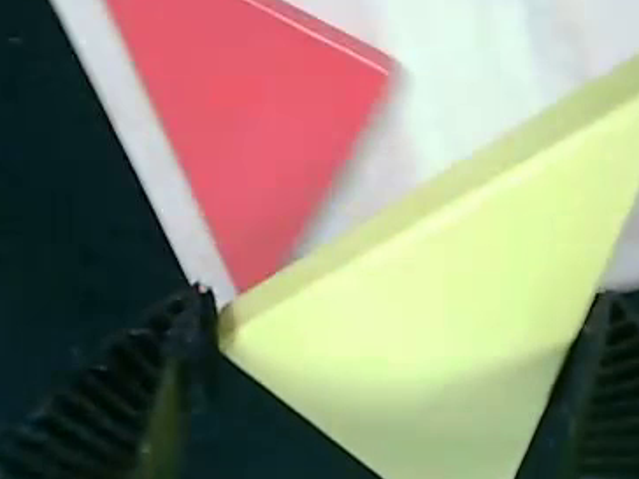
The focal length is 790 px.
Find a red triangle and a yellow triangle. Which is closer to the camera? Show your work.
Red triangle: at (225, 85), depth ~ 16.6 cm
Yellow triangle: at (460, 330), depth ~ 11.7 cm
Comparison: 11.7 < 16.6
Closer to the camera: yellow triangle
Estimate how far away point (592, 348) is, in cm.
10.8
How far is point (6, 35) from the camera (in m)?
0.167
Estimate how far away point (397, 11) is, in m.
0.159
